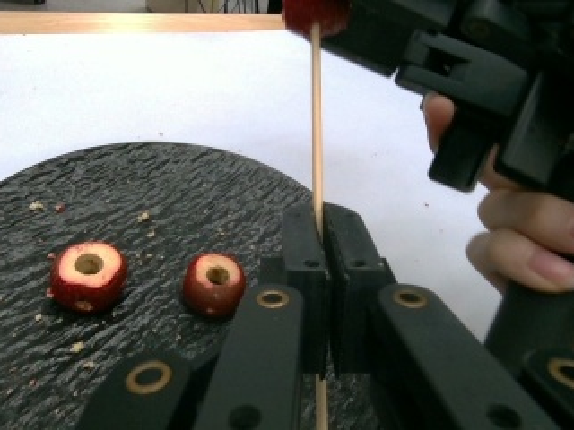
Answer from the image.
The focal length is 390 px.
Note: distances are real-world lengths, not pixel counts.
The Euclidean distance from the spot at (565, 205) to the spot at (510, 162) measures 3.0 cm.
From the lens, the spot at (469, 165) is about 14.6 cm away.
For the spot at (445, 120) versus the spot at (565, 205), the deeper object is the spot at (445, 120).
